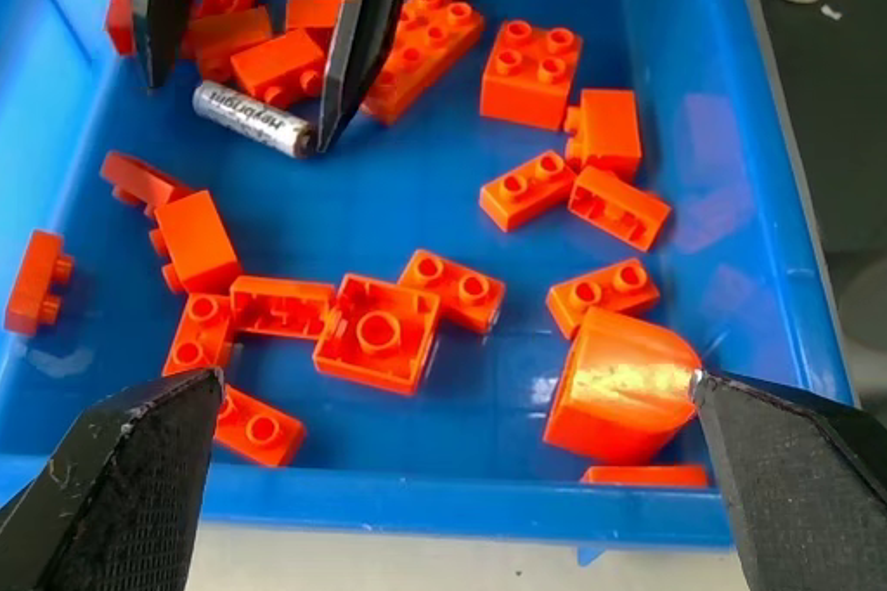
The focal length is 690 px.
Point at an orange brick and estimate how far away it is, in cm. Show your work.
Position in the image: (532, 63)
Edges: (520, 121), (539, 30)
Span in pixels = √((539 - 520)² + (121 - 30)²) = 93 px
Physical span ≈ 3.3 cm
Depth = focal length × physical span / span in pixels = 690 × 3.3 / 93 = 24.5 cm
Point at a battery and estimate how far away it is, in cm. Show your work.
Position in the image: (217, 103)
Edges: (194, 92), (315, 146)
Span in pixels = √((315 - 194)² + (146 - 92)²) = 133 px
Physical span ≈ 4.7 cm
Depth = focal length × physical span / span in pixels = 690 × 4.7 / 133 = 24.4 cm
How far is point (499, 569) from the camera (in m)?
0.179
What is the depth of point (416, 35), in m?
0.250
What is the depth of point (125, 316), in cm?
20.9
